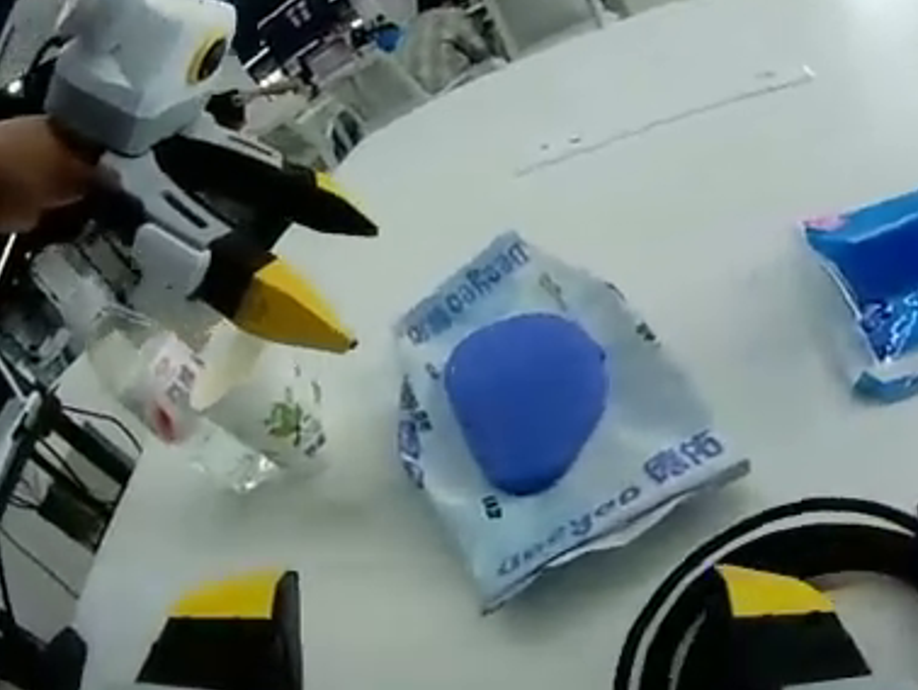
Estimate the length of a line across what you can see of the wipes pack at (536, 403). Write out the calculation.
Actual span: about 12.8 cm
Endpoints: (411, 476), (653, 337)
Span in pixels = sqrt((653 - 411)^2 + (476 - 337)^2) = 279 px
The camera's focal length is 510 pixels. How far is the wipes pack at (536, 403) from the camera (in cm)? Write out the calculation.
Depth = focal length * actual span / span in pixels = 510 * 12.8 / 279 = 23.4 cm
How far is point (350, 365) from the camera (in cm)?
35.9
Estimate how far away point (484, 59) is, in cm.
214.4
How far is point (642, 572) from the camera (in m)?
0.16
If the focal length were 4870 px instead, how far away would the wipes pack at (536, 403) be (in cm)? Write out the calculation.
Depth = focal length * actual span / span in pixels = 4870 * 12.8 / 279 = 223.4 cm
